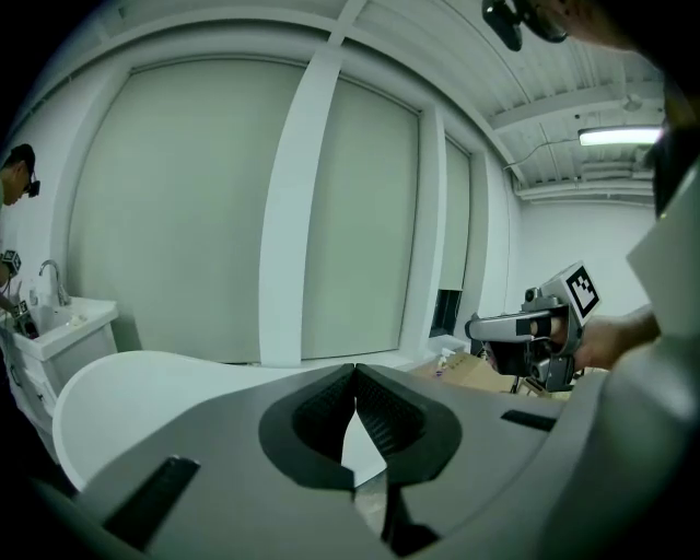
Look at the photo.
The image puts the point at (452,358) at a depth of 1.0m.
Measured from the camera, the point at (481,205) is 1.5m away.
Measured from the camera, the point at (389,166) is 1.1m away.
Relative to the camera, the point at (479,278) sits at a depth of 1.5m.
